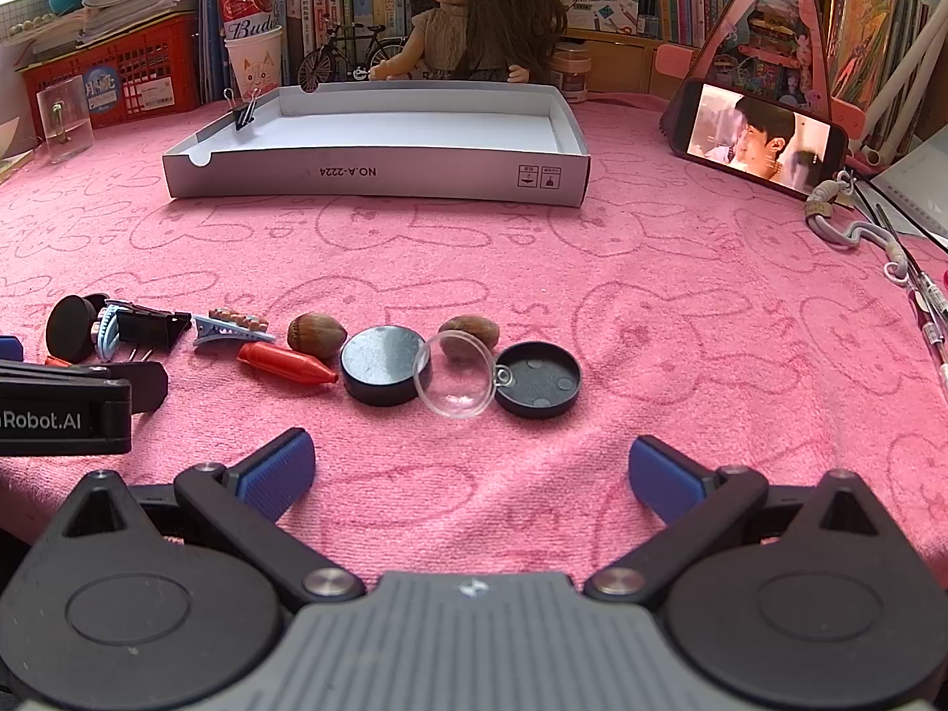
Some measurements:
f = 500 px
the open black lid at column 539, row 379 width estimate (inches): 1.3
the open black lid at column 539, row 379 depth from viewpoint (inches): 7.2
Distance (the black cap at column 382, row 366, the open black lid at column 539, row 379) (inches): 2.3
